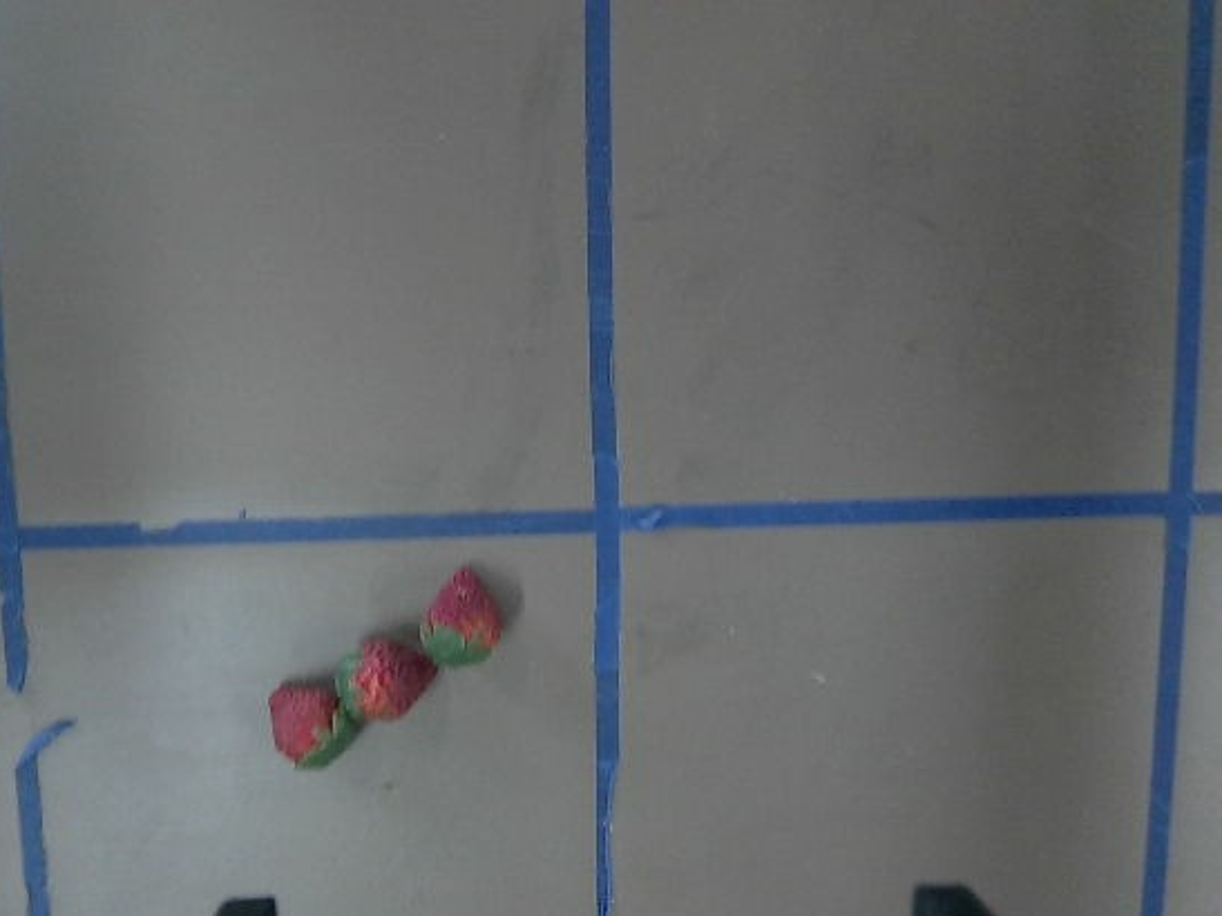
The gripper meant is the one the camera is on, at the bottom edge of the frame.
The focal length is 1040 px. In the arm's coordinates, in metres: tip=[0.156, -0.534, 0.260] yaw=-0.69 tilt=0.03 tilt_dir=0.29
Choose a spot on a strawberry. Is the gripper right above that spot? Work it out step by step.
Strawberry: pixel (465, 619)
Going straight down, the gripper lands at: (534, 630)
Error right in the picture ≈ -0.028 m
Error up in the picture ≈ 0.008 m
Picture right, in the arm's axes = (cos(yaw), sin(yaw)) = (cos(-0.69), sin(-0.69)) = (0.771, -0.637)
Picture up, in the arm's axes = (-sin(yaw), cos(yaw)) = (0.637, 0.771)
Move = error right × picture right + error up × picture up = -0.028 × (0.771, -0.637) + 0.008 × (0.637, 0.771) = (-0.016, 0.024) m
Target = tip + move = (0.156, -0.534) + (-0.016, 0.024) = (0.140, -0.510) m
Length of the move = √((-0.016)² + 0.024²) = 0.029 m
Lined up (within 0.02 m)? 0.029 ≥ 0.02, so no
